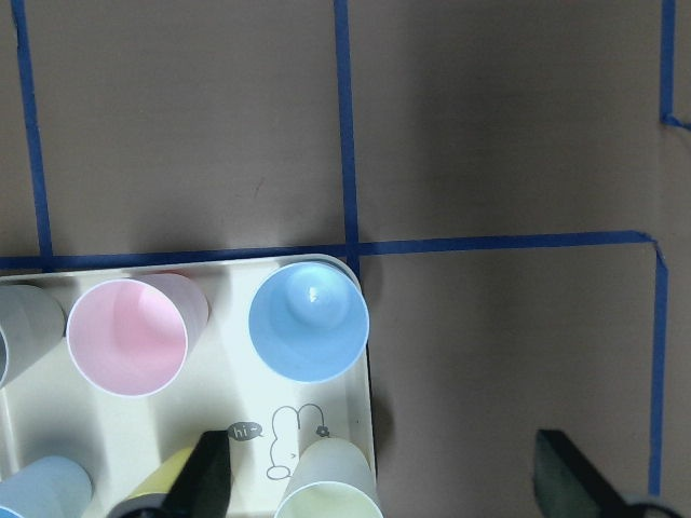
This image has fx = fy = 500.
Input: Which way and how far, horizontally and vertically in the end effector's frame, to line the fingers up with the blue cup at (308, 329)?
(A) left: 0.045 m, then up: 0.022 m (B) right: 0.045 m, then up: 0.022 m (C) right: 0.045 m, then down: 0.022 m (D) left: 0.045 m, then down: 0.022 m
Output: (D)
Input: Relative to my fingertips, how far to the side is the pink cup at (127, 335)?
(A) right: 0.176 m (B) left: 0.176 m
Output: (B)
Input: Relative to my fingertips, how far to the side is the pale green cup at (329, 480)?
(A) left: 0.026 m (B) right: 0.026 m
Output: (A)
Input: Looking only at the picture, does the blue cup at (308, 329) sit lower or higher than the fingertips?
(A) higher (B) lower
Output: (A)
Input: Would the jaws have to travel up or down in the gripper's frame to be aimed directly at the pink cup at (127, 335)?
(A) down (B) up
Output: (A)
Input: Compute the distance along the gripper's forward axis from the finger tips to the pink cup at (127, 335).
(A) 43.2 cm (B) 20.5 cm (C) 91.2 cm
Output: (B)
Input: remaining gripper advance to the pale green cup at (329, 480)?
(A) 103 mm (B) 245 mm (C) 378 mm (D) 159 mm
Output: (D)
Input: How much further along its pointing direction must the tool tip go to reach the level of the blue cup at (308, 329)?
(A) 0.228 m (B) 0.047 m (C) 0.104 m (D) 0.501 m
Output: (A)
